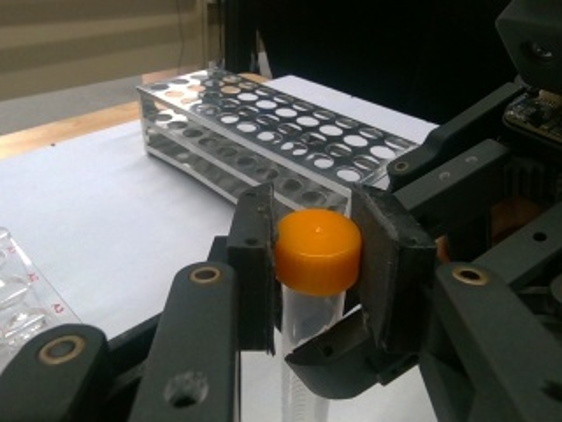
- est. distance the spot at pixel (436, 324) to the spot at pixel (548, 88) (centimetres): 9
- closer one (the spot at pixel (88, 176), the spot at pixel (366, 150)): spot at pixel (366, 150)
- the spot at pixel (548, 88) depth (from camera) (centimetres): 11
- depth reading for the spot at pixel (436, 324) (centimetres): 7
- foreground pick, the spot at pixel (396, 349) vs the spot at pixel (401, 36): spot at pixel (396, 349)
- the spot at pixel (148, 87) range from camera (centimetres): 36
